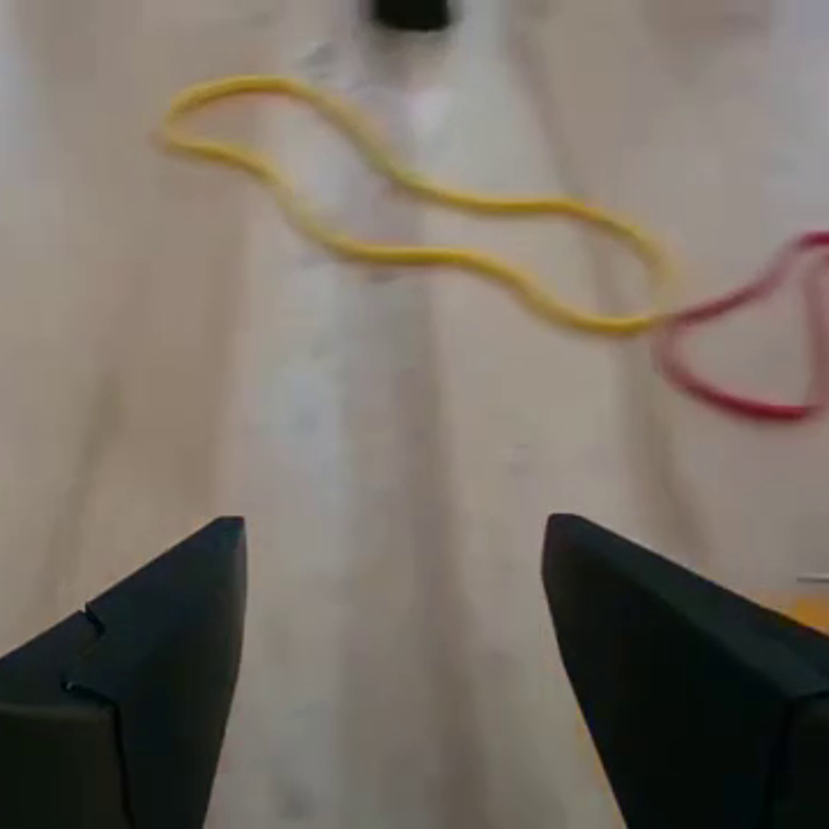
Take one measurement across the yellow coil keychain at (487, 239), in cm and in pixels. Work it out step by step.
Physical span ≈ 15.4 cm
Edges: (172, 105), (661, 313)
Span in the image = √((661 − 172)² + (313 − 105)²) = 531 px
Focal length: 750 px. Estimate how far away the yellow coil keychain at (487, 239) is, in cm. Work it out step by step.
Depth = focal length × physical span ÷ span in the image = 750 × 15.4 ÷ 531 = 21.8 cm
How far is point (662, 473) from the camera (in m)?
0.15
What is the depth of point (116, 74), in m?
0.24
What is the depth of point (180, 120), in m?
0.23
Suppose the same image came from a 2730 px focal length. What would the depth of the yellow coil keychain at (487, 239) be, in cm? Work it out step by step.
Depth = focal length × physical span ÷ span in the image = 2730 × 15.4 ÷ 531 = 79.2 cm
